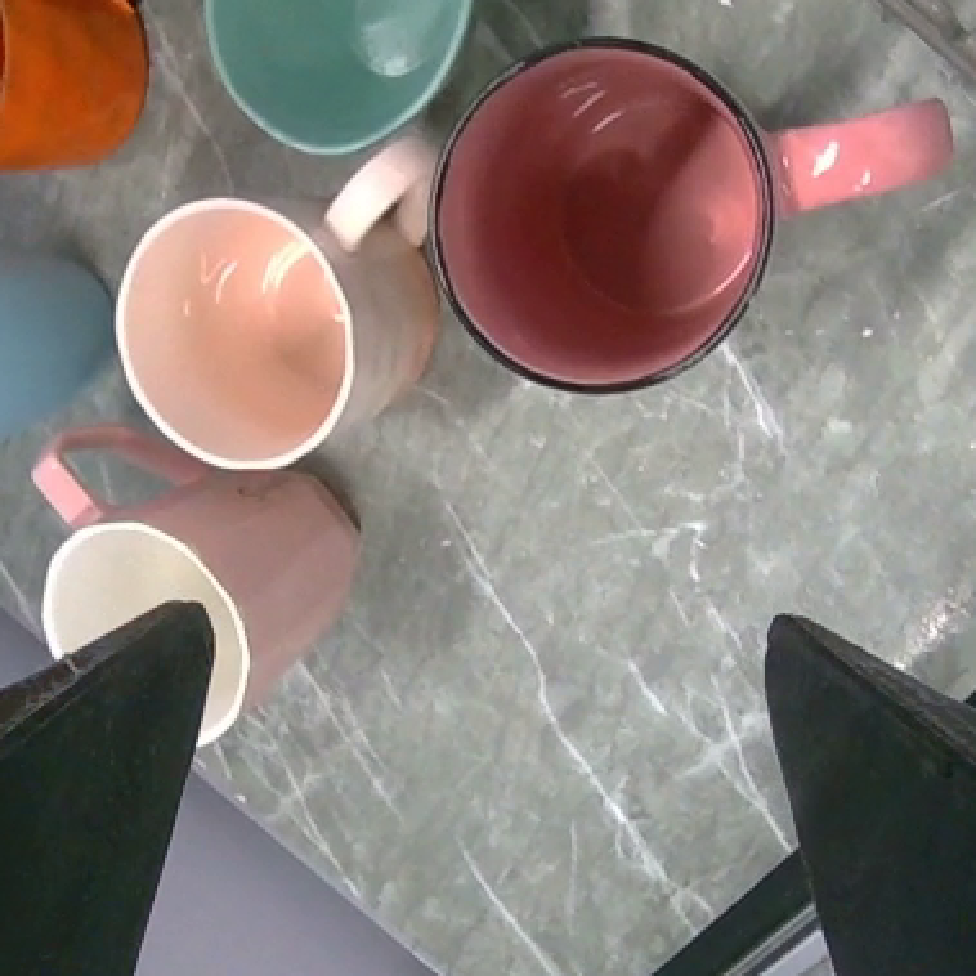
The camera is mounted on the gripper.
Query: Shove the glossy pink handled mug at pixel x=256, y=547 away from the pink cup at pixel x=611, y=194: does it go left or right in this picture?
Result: left
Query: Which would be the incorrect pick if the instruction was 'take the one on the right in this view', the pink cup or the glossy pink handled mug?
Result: the glossy pink handled mug
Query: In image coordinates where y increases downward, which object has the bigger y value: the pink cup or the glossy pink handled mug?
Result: the glossy pink handled mug
